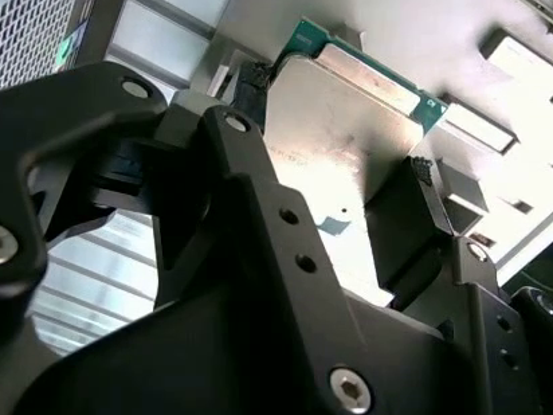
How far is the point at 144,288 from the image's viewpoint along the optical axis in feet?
1.515

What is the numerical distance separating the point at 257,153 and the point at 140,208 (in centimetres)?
2.7

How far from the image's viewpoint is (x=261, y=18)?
1.039 ft

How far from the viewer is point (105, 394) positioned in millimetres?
60

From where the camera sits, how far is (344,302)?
0.262 ft

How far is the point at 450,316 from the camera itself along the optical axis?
0.345ft

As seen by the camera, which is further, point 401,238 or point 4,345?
point 401,238

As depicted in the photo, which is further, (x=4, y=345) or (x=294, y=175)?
(x=294, y=175)

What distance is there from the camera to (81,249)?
0.436m

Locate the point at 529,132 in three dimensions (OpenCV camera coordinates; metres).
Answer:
(0.167, -0.049, 0.348)

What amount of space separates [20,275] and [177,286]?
4.2cm

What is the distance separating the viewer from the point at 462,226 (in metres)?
0.356

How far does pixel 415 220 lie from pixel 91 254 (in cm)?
35.4

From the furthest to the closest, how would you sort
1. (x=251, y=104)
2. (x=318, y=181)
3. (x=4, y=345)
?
(x=318, y=181) → (x=251, y=104) → (x=4, y=345)

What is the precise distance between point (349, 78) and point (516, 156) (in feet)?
0.861

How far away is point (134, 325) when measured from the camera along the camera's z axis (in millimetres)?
71

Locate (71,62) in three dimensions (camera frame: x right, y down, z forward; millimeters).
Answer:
(-120, -85, 319)

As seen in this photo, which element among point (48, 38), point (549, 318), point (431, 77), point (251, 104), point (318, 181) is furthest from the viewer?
point (431, 77)

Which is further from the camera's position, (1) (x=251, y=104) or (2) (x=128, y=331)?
(1) (x=251, y=104)

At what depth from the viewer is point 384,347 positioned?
8.8 cm

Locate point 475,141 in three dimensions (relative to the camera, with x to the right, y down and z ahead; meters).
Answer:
(0.128, -0.042, 0.341)

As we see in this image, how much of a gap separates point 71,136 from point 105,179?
17mm

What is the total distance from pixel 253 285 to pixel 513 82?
302 millimetres
